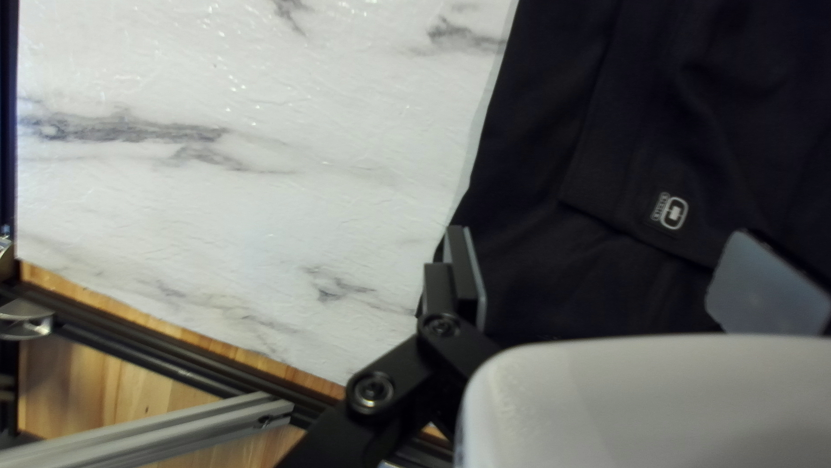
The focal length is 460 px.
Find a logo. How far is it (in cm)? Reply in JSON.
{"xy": [674, 211], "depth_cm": 23.2}
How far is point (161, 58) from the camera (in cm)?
27.0
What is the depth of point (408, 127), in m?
0.262
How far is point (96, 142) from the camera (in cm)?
29.4
